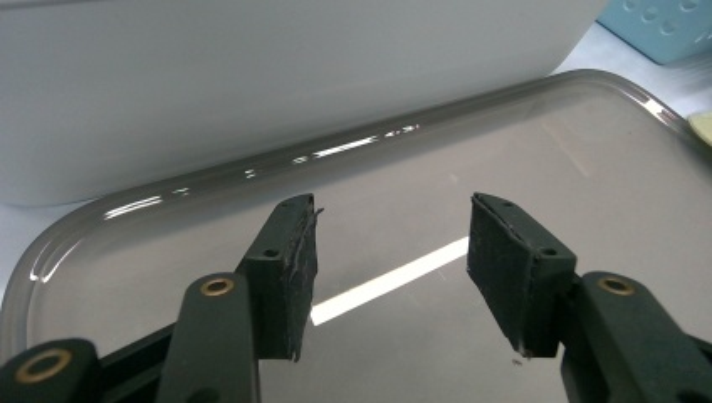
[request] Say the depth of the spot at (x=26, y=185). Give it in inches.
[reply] Its depth is about 5 in.
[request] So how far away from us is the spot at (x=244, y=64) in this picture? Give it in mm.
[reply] Looks like 114 mm.
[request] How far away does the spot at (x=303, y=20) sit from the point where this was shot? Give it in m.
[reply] About 0.11 m.
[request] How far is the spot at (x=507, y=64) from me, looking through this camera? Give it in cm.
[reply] It's 18 cm away.
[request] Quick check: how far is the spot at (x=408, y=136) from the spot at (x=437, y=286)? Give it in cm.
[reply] Just about 8 cm.
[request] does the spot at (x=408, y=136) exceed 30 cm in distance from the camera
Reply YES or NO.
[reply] NO
